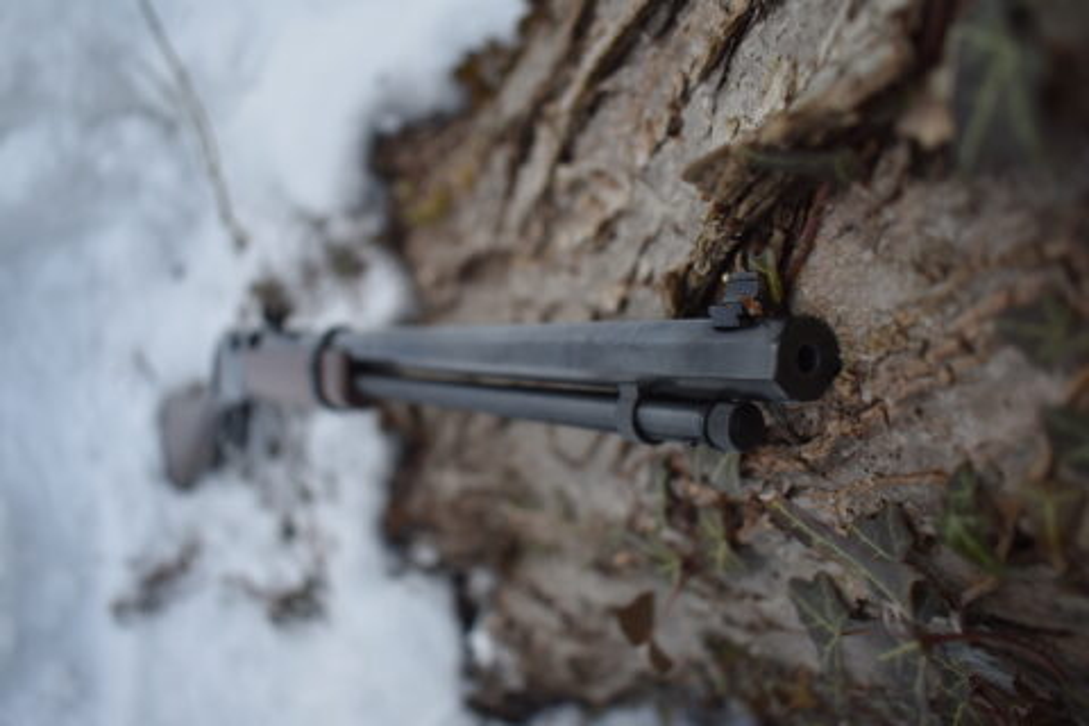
- Need depth of the ivy leaf at (863, 550) from the camera. Answer in centimetres.
- 33.5 centimeters
